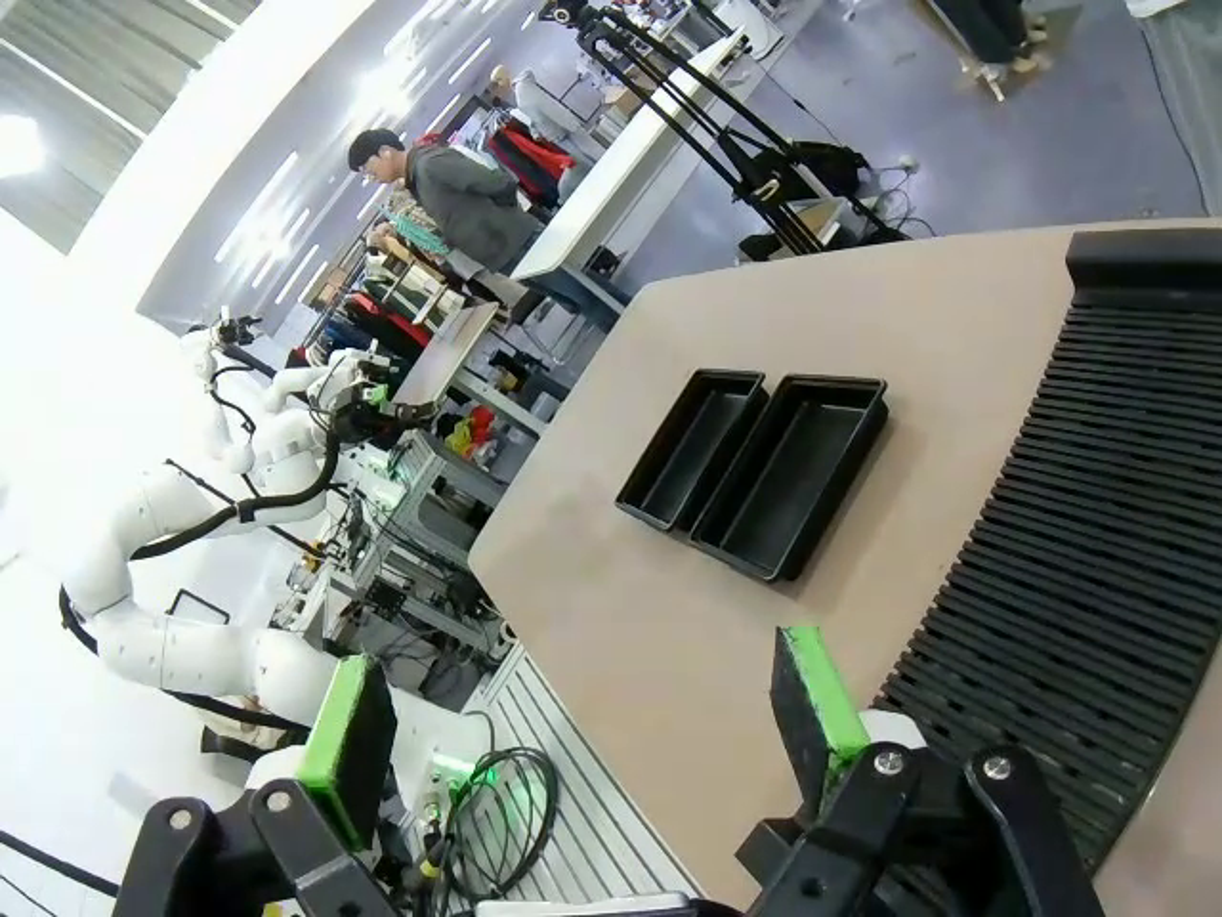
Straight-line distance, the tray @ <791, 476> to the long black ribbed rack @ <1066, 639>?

32.0cm

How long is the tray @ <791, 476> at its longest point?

19.2cm

